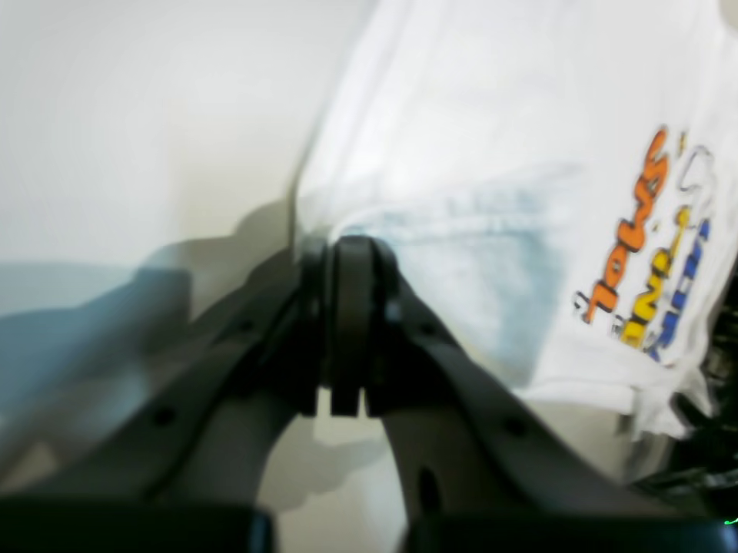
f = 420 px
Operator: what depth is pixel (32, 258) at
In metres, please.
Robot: 0.09 m
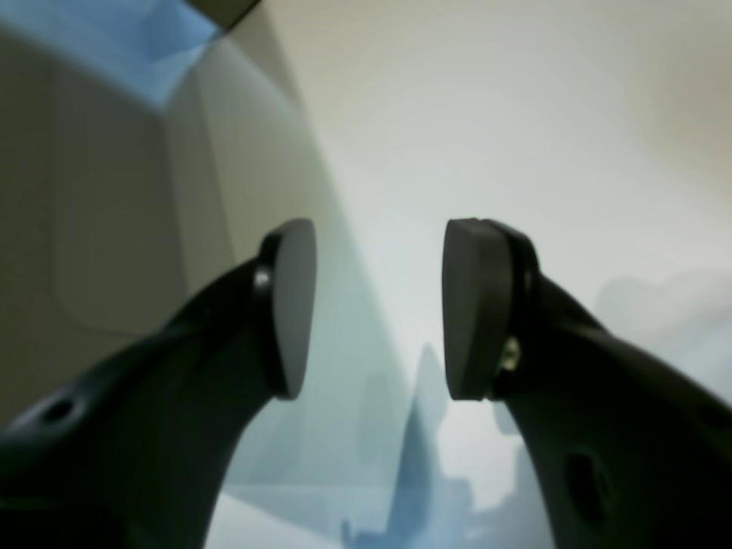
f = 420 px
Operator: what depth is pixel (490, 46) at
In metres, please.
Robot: 0.28 m
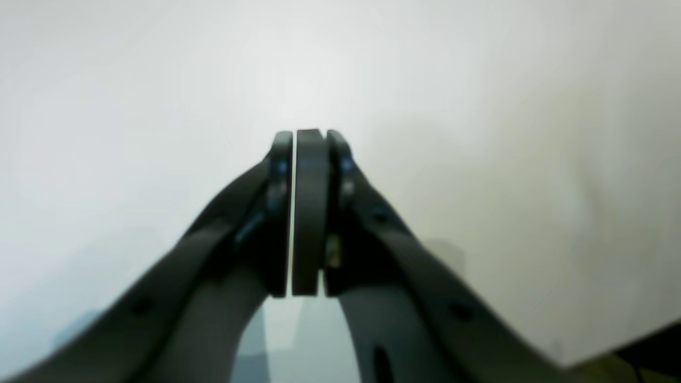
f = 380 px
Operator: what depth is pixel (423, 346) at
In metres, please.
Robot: 0.06 m
